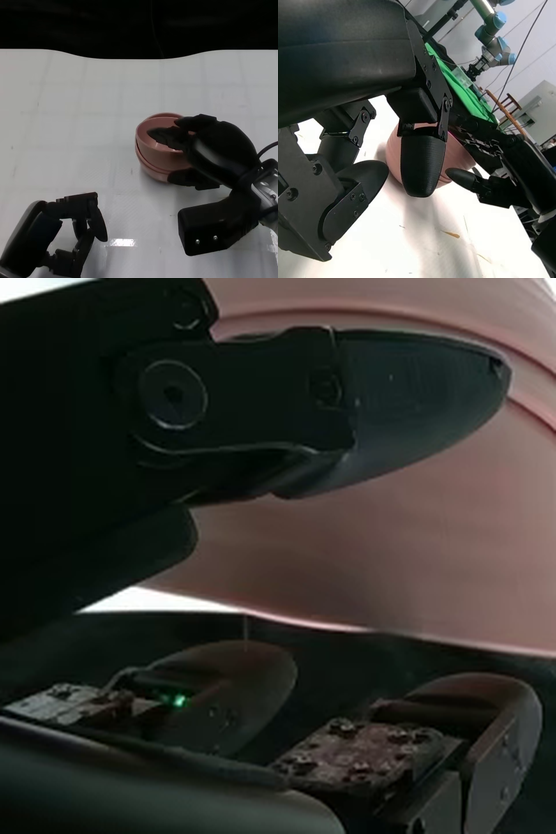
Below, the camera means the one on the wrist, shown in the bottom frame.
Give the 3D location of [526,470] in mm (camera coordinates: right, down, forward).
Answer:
(43, -15, 154)

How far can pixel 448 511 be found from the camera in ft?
0.472

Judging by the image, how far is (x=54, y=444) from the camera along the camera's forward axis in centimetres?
8.6

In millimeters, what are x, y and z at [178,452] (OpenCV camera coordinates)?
(-10, -10, 93)

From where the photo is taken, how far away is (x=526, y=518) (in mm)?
152

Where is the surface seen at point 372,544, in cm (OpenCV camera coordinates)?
(1.5, -0.2, 14.0)

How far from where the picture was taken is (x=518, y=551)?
15.1 centimetres

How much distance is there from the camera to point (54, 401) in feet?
0.285

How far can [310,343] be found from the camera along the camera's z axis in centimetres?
10.3

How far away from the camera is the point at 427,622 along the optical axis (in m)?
0.142

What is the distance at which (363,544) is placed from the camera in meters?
0.140

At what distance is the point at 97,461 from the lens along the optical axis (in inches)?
3.49
